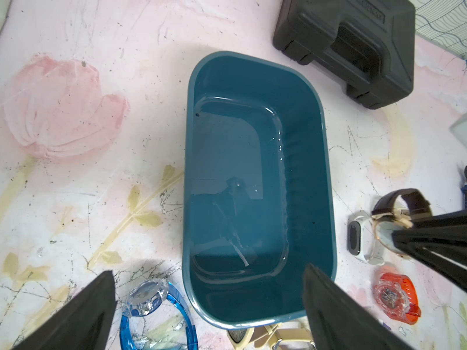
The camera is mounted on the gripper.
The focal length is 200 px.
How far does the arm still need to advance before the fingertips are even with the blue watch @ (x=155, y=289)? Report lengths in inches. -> Still 2.1 in.
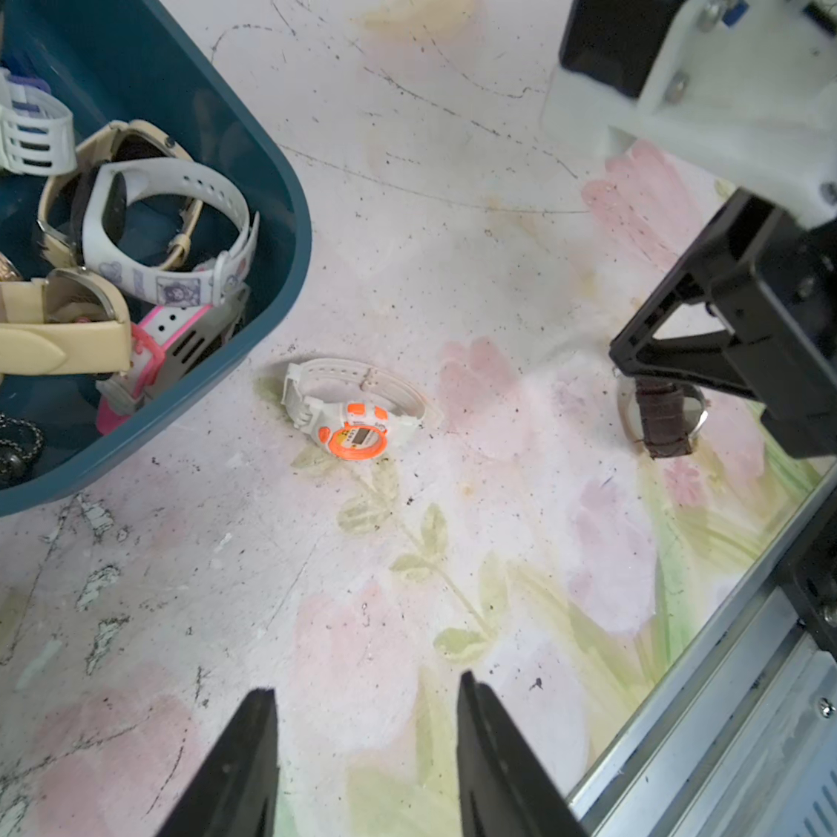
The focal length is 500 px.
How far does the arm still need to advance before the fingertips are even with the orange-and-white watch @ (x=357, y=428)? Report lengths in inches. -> Still 5.1 in.
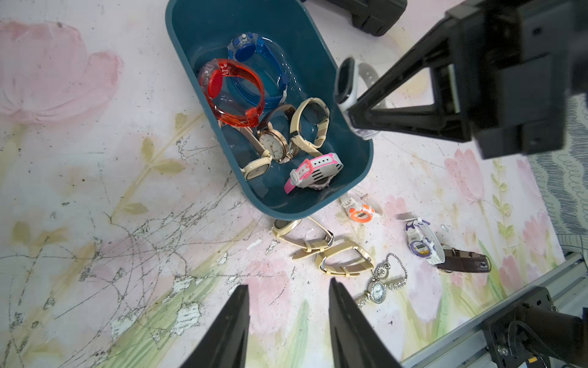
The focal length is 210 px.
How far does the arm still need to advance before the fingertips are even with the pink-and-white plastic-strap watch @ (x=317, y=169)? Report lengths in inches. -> Still 6.1 in.
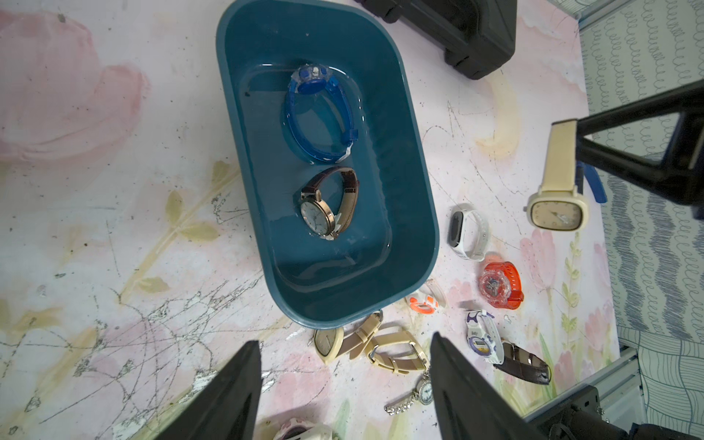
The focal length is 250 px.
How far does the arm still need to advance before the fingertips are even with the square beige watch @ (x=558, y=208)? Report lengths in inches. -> Still 3.5 in.
